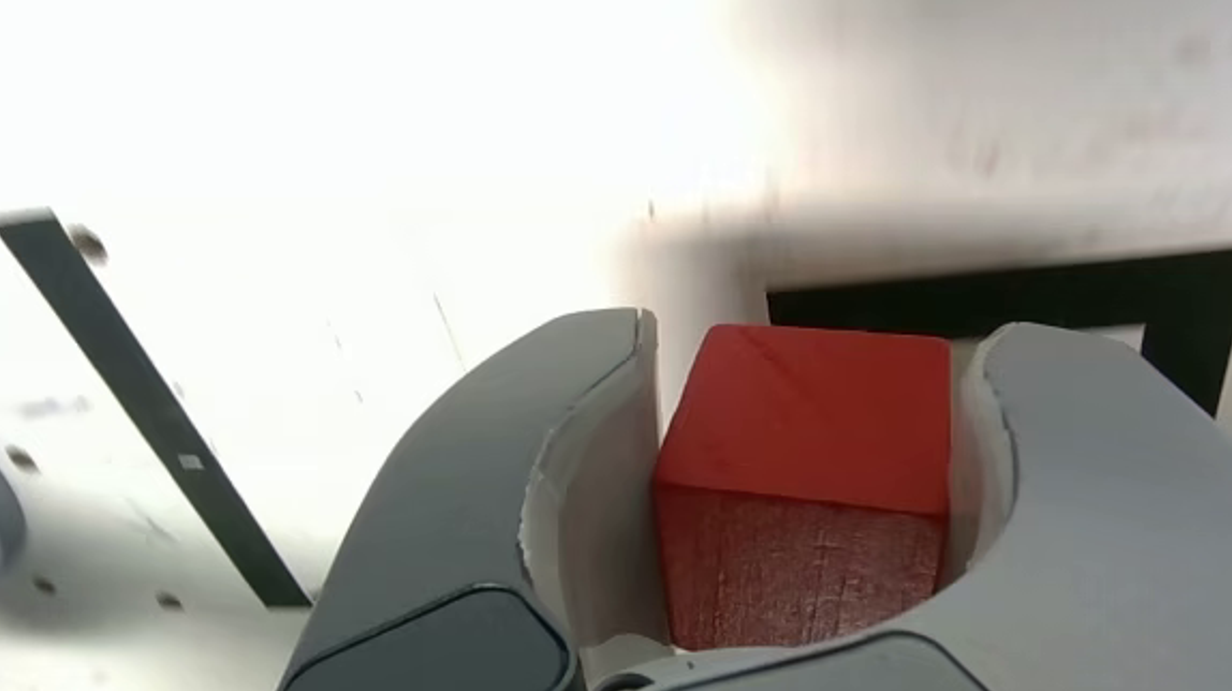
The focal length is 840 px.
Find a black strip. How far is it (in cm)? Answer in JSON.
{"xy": [33, 234], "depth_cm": 21.0}
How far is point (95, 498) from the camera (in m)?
0.271
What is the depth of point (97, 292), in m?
0.219
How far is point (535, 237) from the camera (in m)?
0.189
